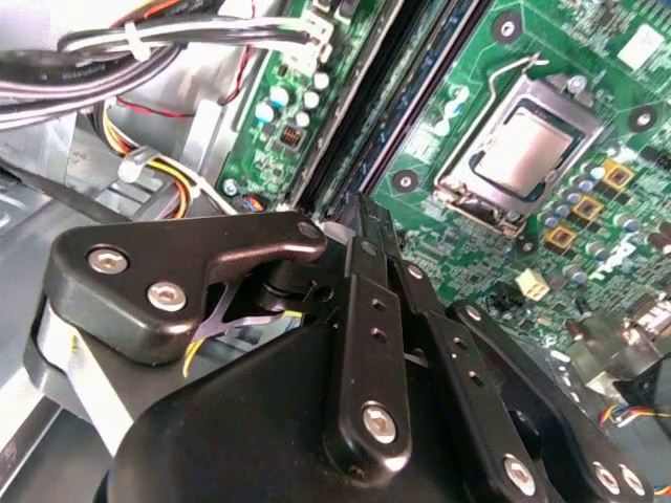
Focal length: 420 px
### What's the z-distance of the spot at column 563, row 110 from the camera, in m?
About 0.175 m from the camera.

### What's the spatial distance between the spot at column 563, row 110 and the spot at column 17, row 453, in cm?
I get 24.8 cm.

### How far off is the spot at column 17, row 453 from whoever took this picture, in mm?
Its depth is about 144 mm.

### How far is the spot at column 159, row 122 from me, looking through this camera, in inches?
I'd say 8.0 in.

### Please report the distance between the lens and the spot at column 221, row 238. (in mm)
Depth: 97 mm.

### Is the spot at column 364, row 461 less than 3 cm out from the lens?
No.

